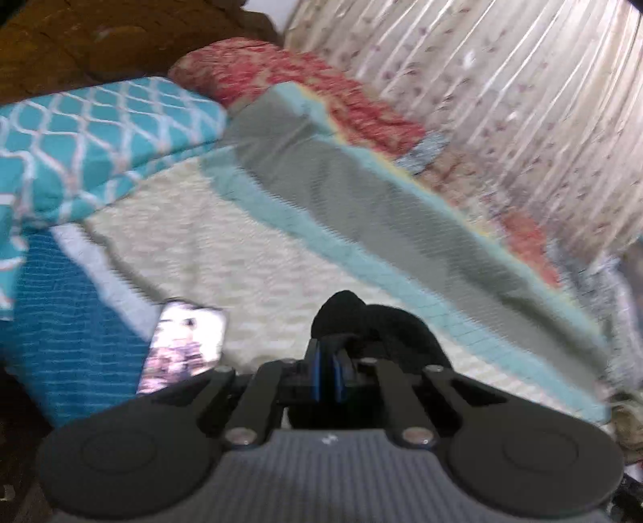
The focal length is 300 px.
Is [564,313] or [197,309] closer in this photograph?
[197,309]

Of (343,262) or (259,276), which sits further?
(343,262)

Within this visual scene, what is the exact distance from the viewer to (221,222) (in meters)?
0.482

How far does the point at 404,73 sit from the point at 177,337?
130.8 centimetres

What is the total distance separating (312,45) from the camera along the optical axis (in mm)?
1083

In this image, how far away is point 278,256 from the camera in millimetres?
475

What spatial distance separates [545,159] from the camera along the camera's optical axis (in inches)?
41.15

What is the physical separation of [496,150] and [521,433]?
1421mm

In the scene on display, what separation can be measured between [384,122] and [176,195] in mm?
776

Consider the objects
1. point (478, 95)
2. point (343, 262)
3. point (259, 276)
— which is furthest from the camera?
point (478, 95)

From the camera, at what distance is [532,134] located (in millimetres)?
1007

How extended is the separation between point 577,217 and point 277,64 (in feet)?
4.943

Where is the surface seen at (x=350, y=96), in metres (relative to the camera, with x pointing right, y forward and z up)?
(0.077, 0.927, 0.636)

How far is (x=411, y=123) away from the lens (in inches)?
38.94

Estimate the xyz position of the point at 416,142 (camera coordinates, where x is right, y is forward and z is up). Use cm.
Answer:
(30.4, 94.2, 46.3)

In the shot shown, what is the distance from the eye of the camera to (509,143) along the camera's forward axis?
1075mm

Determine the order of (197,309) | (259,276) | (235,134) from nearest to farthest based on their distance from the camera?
1. (197,309)
2. (259,276)
3. (235,134)

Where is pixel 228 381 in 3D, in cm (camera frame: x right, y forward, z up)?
(-3.1, 8.5, -3.3)

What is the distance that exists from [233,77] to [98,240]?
530mm

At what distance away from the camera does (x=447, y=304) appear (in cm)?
58.5

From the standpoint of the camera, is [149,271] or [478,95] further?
[478,95]

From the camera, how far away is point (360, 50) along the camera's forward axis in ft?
3.447

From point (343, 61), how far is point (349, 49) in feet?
0.223
